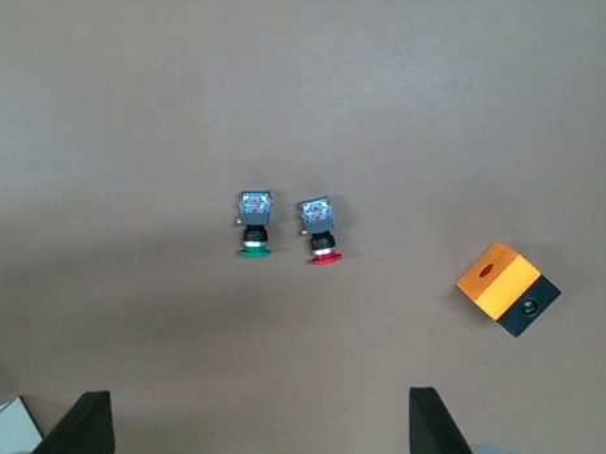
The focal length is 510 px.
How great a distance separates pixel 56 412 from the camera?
671 millimetres

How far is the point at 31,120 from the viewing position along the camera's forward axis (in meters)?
0.605

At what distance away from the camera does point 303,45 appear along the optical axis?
0.584 metres

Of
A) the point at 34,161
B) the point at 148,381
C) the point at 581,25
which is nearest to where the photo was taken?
the point at 581,25

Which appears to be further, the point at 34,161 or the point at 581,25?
the point at 34,161

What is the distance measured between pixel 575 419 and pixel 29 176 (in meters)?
0.761

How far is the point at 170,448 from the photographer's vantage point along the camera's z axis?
678 mm

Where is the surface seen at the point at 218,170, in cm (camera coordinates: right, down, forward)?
(-10.2, -6.9, 61.2)

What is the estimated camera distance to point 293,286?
2.088ft

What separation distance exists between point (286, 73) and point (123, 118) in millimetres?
204

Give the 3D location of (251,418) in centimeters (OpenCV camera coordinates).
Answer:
(-6.8, 25.2, 66.9)

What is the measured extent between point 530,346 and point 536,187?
203 mm

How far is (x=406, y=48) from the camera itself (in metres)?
0.583

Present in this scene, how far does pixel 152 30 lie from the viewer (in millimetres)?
584

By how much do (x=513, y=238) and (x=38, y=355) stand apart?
2.052 feet

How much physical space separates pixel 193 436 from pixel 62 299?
0.250 meters

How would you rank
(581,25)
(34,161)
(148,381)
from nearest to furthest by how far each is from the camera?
(581,25), (34,161), (148,381)

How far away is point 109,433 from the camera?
0.155m

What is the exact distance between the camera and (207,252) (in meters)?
0.631

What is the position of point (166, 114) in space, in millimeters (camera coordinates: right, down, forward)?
(-164, -136, 601)

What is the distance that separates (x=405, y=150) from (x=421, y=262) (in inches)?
5.49

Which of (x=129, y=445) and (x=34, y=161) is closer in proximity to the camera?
(x=34, y=161)
